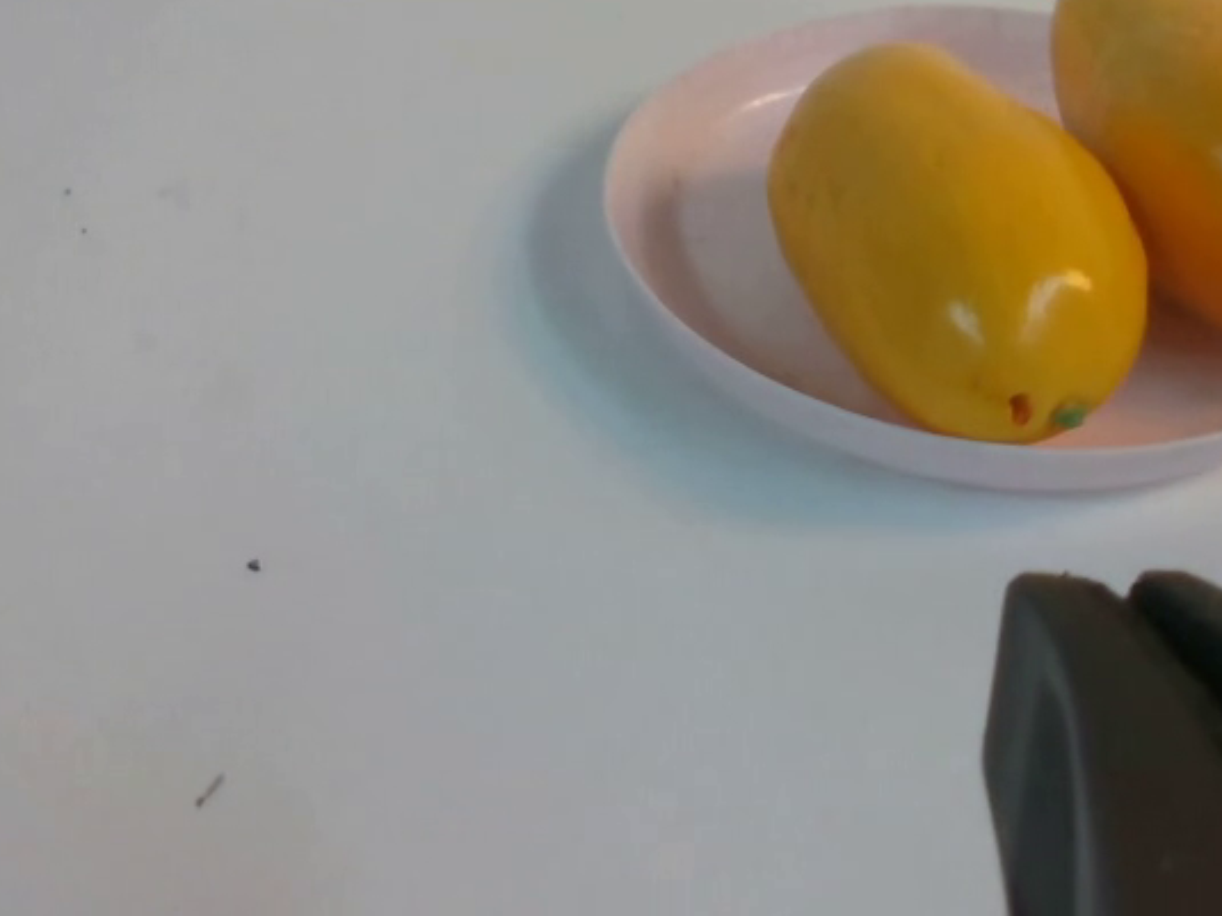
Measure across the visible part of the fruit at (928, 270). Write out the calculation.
True size ~ 6.2 cm
Endpoints: (847, 352), (1065, 134)
Apparent size = sqrt((1065 - 847)**2 + (352 - 134)**2) = 308 px
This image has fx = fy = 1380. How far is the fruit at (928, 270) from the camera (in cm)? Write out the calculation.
Distance from the camera = focal length * true size / apparent size = 1380 * 6.2 / 308 = 27.8 cm
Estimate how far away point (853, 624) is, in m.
0.264
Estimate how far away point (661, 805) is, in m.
0.237
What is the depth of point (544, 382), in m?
0.315
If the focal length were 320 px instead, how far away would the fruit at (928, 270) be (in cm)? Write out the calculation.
Distance from the camera = focal length * true size / apparent size = 320 * 6.2 / 308 = 6.4 cm
